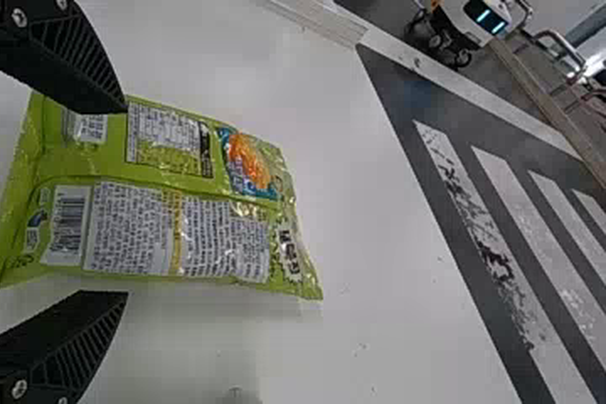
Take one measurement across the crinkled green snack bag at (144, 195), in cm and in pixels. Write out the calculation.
Actual size ~ 21.8 cm
Edge pixels: (5, 191), (292, 200)
Size in the image = sqrt((292 - 5)**2 + (200 - 191)**2) = 287 px
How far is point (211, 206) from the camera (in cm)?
26.9
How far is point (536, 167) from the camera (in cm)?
372.3
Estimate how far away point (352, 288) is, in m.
0.363
